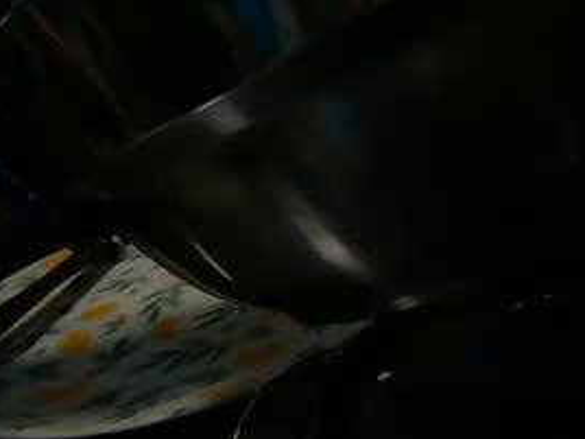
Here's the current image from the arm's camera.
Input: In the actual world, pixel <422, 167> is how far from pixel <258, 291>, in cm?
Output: 4.9cm
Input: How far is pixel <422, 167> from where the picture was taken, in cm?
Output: 12.5cm
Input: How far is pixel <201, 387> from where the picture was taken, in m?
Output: 0.279m
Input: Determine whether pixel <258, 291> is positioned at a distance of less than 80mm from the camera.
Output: no
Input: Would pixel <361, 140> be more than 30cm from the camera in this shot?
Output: no
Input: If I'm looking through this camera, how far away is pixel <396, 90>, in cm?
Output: 11.9cm
